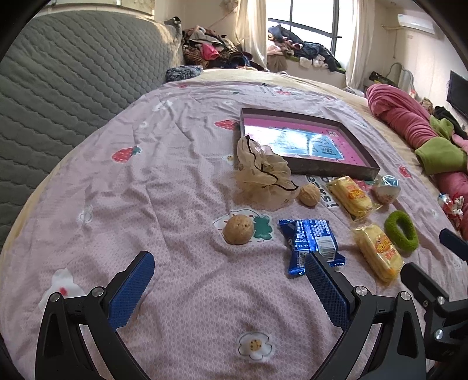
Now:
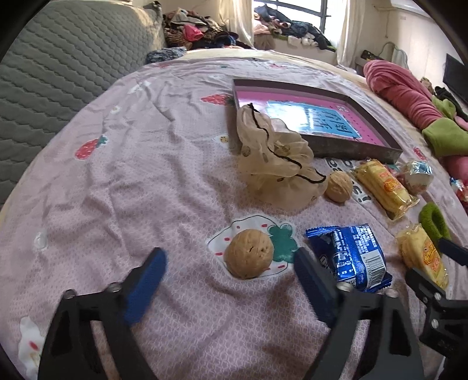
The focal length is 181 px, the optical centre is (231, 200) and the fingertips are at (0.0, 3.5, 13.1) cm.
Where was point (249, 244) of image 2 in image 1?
[238, 221]
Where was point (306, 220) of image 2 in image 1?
[280, 215]
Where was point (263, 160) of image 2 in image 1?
[252, 173]
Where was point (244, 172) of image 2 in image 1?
[240, 180]
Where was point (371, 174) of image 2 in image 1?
[339, 186]
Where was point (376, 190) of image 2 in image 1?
[343, 199]
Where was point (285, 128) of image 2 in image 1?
[271, 152]
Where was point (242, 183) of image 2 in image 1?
[239, 189]
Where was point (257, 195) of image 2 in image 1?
[249, 197]
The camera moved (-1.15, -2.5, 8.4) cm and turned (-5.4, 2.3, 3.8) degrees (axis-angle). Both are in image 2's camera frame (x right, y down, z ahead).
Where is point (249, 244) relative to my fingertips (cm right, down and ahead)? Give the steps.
Match in image 1: (238, 221)
Lens distortion: small
Without the rotation = (238, 221) rotated by (5.4, -2.3, -3.8) degrees = (232, 204)
Shift in y = 204 − 244 = -40 px
Pixels from centre = 204 − 200 = 4 px
Depth = (focal length × move down − pixels from centre × move ahead) / shift = (181 × (-2.5) − 4 × 8.4) / (-40) = (-452.5 − 33.6) / (-40) = -486.1 / (-40) = 12.2 cm
Right of the camera = (x − centre x) × depth / focal length = (249 − 231) × 12.2 / 181 = 1.2 cm
Down from the camera = (y − centre y) × depth / focal length = (244 − 200) × 12.2 / 181 = 3.0 cm
From the fingertips = (right, down, depth) − fingertips = (1.2, 3.0, 12.2) − (0.0, 3.5, 13.1) = (1.2, -0.5, -0.9) cm
Would the fingertips close on that exact spot? yes
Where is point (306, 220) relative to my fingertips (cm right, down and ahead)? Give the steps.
Match in image 1: (280, 215)
Lens distortion: small
Without the rotation = (280, 215) rotated by (5.4, -2.3, -3.8) degrees = (272, 195)
Shift in x = 272 − 306 = -34 px
Pixels from centre = 272 − 231 = 41 px
Depth = (focal length × move right − pixels from centre × move ahead) / shift = (181 × (-1.15) − 41 × 8.4) / (-34) = (-208.15 − 344.4) / (-34) = -552.55 / (-34) = 16.3 cm
Right of the camera ≈ 7.2 cm
Down from the camera ≈ 1.9 cm
From the fingertips = (right, down, depth) − fingertips = (7.2, 1.9, 16.3) − (0.0, 3.5, 13.1) = (7.2, -1.6, 3.2) cm
Would the fingertips close on that exact spot? no
